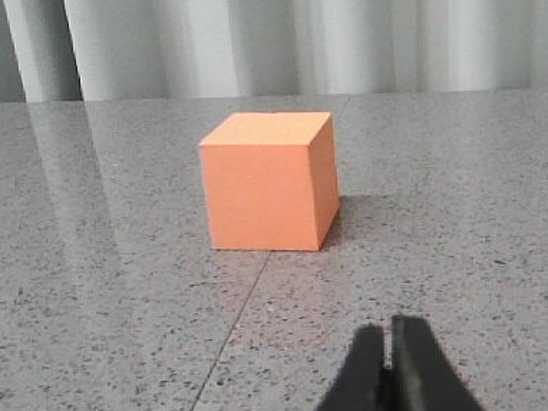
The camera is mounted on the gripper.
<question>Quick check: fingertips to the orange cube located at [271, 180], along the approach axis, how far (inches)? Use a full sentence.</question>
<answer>For the fingertips to be even with the orange cube located at [271, 180], the arm must advance 10.0 inches.</answer>
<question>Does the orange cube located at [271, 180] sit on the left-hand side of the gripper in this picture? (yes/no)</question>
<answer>yes</answer>
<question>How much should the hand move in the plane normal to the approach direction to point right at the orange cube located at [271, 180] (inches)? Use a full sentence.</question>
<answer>Aligning the claw with the orange cube located at [271, 180] in the gripper frame takes 2.5 inches to the left and 2.4 inches down.</answer>
